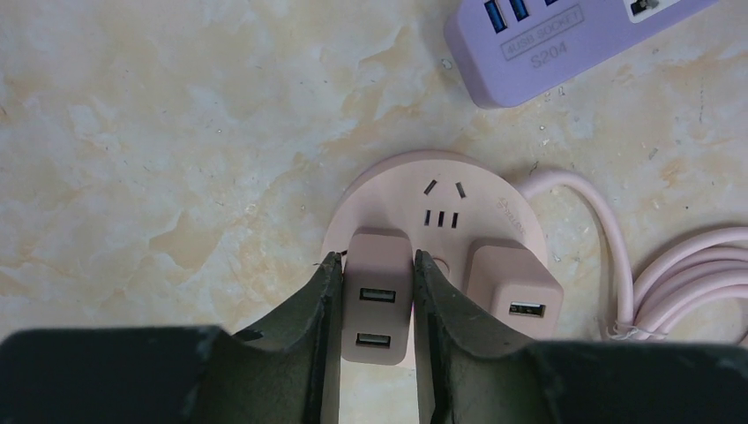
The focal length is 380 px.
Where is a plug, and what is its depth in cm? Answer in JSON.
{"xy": [512, 284], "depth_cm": 13.3}
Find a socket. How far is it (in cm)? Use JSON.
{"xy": [523, 43], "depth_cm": 15.2}
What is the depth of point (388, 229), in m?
0.170
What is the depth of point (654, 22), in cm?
15.0
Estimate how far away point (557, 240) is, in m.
0.206
